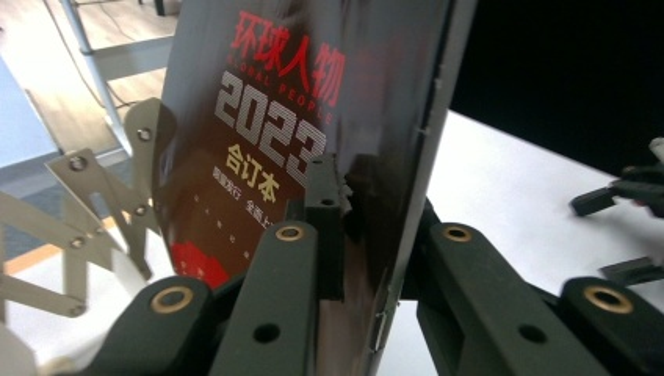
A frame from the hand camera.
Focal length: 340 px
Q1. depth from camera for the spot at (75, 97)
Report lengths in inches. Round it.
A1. 78 in

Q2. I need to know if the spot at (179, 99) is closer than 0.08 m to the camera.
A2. no

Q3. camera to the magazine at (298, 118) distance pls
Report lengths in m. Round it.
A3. 0.13 m

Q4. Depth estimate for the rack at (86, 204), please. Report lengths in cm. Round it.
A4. 21 cm

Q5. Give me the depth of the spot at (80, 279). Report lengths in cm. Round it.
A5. 24 cm

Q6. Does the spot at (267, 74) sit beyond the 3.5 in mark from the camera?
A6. yes

